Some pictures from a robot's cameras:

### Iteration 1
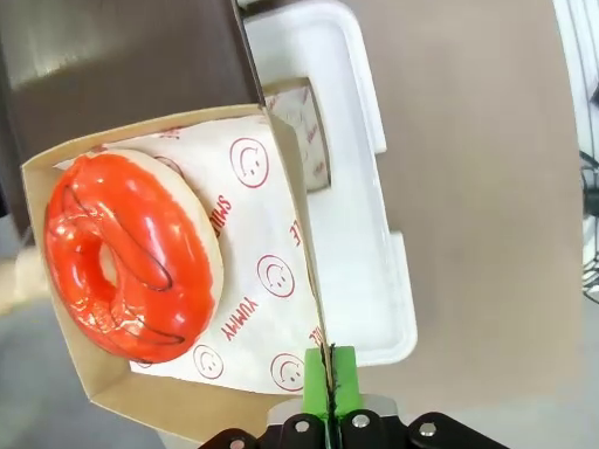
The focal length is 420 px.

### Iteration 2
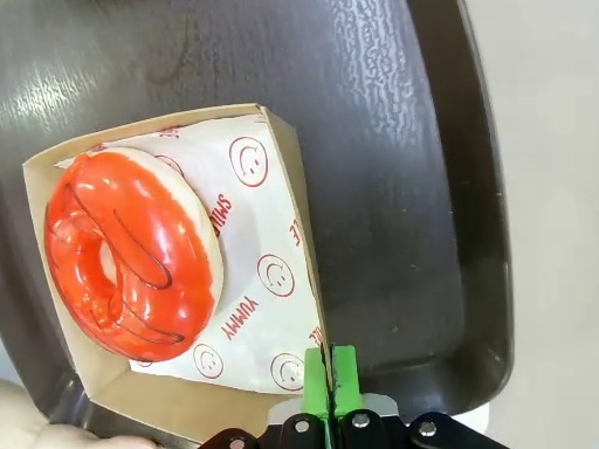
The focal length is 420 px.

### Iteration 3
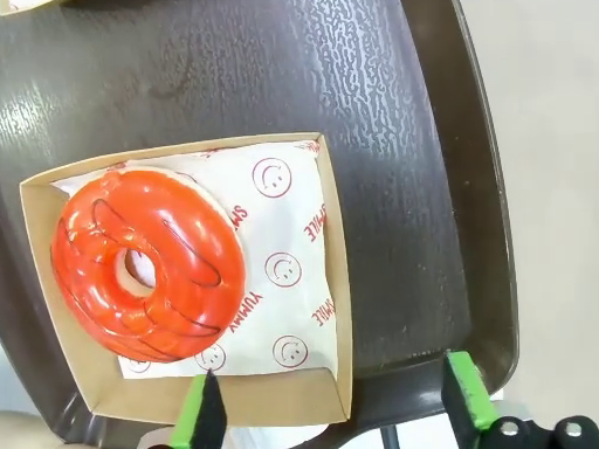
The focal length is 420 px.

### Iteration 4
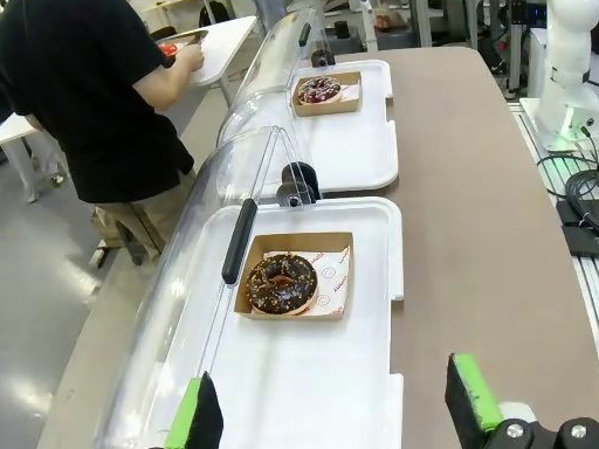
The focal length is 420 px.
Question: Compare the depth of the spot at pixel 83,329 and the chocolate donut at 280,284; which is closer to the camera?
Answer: chocolate donut at 280,284

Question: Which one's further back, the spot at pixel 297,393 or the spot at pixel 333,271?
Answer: spot at pixel 333,271

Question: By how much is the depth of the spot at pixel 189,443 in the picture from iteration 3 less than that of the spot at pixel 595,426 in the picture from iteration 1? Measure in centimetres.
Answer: 124.1

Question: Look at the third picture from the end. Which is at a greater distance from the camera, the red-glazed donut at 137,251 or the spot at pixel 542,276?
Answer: spot at pixel 542,276

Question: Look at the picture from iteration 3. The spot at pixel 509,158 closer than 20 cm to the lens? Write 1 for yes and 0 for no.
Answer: 0

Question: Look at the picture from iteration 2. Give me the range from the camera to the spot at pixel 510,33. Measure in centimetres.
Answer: 36.4

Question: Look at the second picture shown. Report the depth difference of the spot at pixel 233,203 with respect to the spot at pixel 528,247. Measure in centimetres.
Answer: -25.8

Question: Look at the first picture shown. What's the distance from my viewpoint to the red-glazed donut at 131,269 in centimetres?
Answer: 14.2

